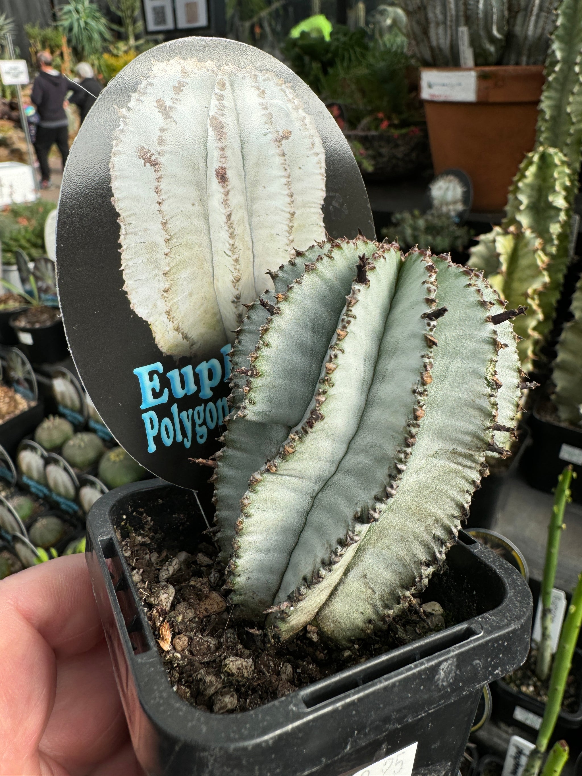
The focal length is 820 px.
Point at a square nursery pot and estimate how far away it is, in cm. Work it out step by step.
Pixel: (42, 341)
Endpoints: (10, 325), (67, 351)
Apparent size = √((67 − 10)² + (351 − 325)²) = 63 px
Physical size ≈ 6.9 cm
Depth = focal length × physical size ÷ apparent size = 820 × 6.9 ÷ 63 = 89.8 cm
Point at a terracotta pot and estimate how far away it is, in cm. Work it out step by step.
Pixel: (484, 126)
Endpoints: (473, 209), (495, 66)
Apparent size = √((495 − 473)² + (209 − 66)²) = 145 px
Physical size ≈ 15.6 cm
Depth = focal length × physical size ÷ apparent size = 820 × 15.6 ÷ 145 = 88.2 cm
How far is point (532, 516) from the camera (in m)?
0.706
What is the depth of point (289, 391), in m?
0.311
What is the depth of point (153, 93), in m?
0.326
